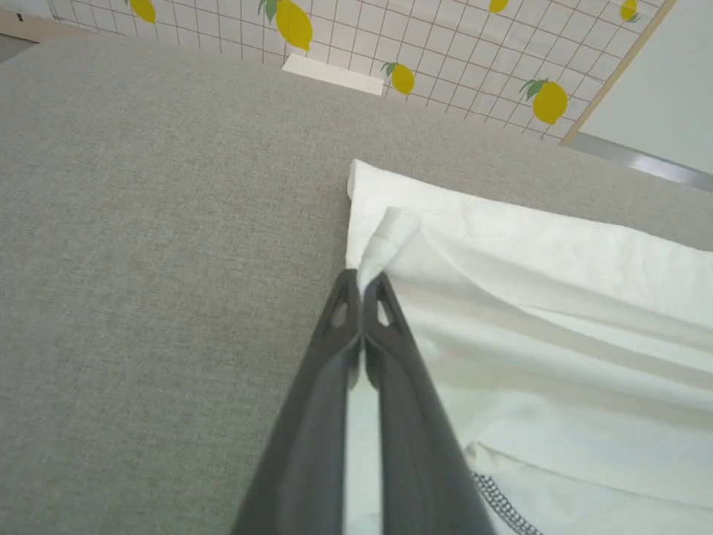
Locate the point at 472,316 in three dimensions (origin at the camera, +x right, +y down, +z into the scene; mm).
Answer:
(62, 26, 197)

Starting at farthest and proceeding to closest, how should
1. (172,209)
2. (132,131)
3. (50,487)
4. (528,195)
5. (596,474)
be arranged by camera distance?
1. (528,195)
2. (132,131)
3. (172,209)
4. (596,474)
5. (50,487)

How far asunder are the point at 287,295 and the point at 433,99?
2.634 ft

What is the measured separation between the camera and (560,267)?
9.72 inches

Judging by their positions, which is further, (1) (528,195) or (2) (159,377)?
(1) (528,195)

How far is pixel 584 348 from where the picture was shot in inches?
8.29

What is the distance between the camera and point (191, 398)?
0.163 metres

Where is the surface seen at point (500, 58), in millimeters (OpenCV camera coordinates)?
(307, -448, 764)

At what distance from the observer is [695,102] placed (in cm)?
95.4

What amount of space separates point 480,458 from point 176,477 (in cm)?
13.2

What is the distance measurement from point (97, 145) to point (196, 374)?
0.178m

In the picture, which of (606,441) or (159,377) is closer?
(159,377)

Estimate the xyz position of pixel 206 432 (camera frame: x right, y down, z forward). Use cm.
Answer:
(-6.5, 7.1, 15.7)

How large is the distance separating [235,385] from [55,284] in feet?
0.342

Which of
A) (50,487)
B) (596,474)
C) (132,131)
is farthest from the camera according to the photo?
(132,131)

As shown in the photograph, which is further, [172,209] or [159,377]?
[172,209]

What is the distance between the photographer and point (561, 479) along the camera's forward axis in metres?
0.179

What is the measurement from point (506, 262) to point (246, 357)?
16.4 centimetres

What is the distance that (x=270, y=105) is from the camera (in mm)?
306

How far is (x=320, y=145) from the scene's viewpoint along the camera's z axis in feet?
0.929

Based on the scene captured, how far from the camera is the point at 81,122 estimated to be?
0.806 ft

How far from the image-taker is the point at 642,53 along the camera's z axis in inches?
34.63

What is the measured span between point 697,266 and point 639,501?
0.204 metres
